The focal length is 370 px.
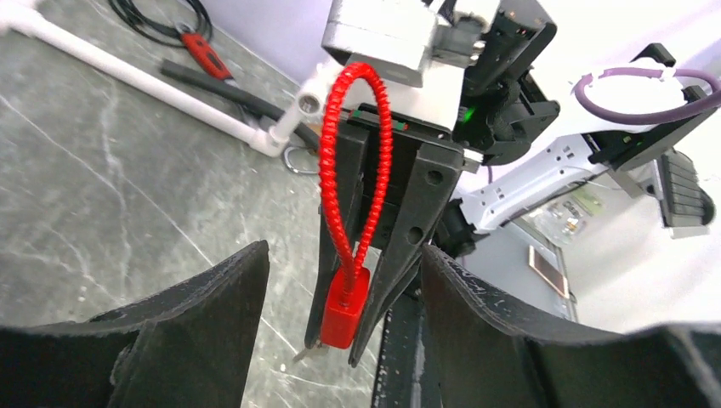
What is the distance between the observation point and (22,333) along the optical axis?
41mm

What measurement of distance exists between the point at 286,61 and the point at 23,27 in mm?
422

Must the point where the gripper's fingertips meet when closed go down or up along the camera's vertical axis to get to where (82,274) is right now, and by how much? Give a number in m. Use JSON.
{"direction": "down", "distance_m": 0.053}

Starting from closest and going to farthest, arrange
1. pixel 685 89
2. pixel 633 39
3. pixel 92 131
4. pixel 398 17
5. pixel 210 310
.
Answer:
pixel 210 310, pixel 398 17, pixel 685 89, pixel 92 131, pixel 633 39

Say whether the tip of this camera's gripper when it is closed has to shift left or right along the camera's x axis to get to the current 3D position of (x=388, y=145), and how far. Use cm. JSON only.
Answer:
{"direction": "right", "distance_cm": 2.0}

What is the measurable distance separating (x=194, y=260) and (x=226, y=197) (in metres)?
0.11

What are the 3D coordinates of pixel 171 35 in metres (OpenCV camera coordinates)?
(-0.317, -0.288, 0.613)

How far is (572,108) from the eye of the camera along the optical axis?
321 mm

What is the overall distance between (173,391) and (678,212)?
0.88 metres

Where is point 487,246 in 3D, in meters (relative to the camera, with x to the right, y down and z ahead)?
(0.299, 0.093, 0.857)

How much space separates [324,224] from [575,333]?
14.6cm

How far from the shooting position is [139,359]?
0.06 m

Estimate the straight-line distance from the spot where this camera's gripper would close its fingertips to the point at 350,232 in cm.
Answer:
5.3

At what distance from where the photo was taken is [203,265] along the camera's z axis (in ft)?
1.49

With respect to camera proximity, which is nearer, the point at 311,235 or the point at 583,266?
the point at 311,235

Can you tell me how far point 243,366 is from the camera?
11.7 cm

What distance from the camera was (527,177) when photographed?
0.51 m

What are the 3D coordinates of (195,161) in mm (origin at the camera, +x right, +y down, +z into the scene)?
(-234, -64, 521)

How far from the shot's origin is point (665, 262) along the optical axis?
132.5 centimetres

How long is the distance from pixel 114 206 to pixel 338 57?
0.40 meters

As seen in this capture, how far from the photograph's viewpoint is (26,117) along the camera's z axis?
42.1 cm

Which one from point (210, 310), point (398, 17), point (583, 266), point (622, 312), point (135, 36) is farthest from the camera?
point (622, 312)

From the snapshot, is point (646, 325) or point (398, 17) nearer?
point (398, 17)

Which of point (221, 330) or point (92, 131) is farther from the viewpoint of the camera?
point (92, 131)

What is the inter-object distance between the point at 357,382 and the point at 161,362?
18.66 inches

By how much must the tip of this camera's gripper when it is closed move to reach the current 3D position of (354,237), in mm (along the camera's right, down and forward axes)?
(3, 1, 65)

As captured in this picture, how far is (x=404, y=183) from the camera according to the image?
0.20 meters
